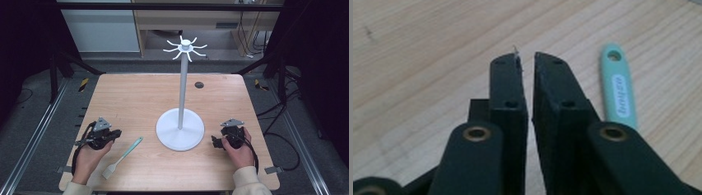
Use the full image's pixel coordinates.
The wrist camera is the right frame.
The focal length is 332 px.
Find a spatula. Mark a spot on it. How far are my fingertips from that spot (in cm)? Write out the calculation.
Where the fingertips would meet: at (519, 84), depth ≈ 11.4 cm
Spatula: at (617, 85), depth ≈ 17.3 cm
Ahead = object depth - fingertip depth = 17.3 - 11.4 = 5.9 cm
Right of the fingertips ≈ 5.6 cm
Down from the fingertips ≈ 0.5 cm
Straight-line distance = √(ahead² + right² + down²) = √(5.9² + 5.6² + 0.5²) = 8.1 cm
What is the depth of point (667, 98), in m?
0.177
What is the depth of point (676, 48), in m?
0.192
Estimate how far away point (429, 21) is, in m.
0.205
